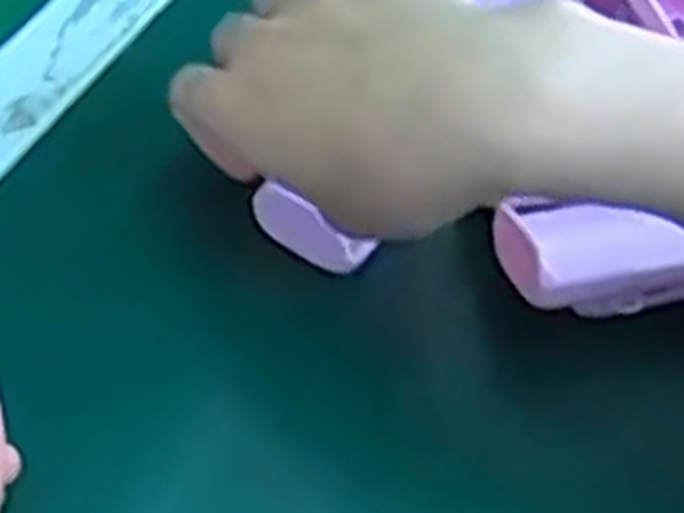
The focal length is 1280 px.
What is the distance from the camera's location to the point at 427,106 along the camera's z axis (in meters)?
0.320

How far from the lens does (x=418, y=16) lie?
0.342 metres

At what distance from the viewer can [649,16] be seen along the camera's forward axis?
1.524 ft

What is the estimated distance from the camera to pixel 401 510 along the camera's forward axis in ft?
1.578

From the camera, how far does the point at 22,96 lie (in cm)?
47.0

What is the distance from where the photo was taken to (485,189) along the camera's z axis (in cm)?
32.6

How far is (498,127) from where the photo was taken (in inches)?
12.40

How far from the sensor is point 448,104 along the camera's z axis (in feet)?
1.043

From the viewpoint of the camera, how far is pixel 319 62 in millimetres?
349

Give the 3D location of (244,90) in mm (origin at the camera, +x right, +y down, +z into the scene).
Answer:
(-28, -48, 363)

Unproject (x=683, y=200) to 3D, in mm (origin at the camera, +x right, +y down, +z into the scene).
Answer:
(83, -14, 316)
